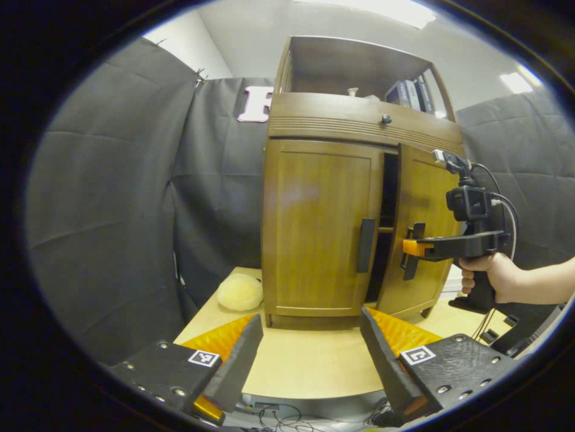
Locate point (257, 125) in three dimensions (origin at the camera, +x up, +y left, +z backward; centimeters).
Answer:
(62.5, 19.8, -104.8)

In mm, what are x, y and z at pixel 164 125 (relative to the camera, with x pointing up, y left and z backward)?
(602, 746, -836)

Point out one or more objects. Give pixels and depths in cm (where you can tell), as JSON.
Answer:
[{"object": "brown wooden shoe cabinet", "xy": [332, 120], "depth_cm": 40.9}, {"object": "pale yellow fluffy ball", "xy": [240, 293], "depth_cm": 66.2}, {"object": "table", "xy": [308, 366]}, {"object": "black vertical handle", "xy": [365, 245], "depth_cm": 42.5}, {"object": "drawer knob", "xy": [385, 119], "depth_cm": 38.1}]

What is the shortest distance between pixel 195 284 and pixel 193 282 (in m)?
0.020

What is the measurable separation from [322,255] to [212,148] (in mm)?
1010

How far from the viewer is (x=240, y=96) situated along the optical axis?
1055 millimetres

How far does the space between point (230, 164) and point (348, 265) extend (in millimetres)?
928

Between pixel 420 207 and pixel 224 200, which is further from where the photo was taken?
pixel 224 200

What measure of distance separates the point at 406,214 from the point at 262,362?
561 mm

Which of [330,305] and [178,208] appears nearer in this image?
[330,305]

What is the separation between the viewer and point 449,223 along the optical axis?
38.1 centimetres

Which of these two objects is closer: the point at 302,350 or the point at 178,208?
the point at 302,350

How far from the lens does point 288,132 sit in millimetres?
417

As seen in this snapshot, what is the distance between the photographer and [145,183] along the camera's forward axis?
78.9cm

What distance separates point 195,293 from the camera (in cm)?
117.4

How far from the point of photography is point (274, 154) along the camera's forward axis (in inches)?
17.04

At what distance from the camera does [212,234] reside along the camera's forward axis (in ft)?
3.673

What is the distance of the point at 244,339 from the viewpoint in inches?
4.04
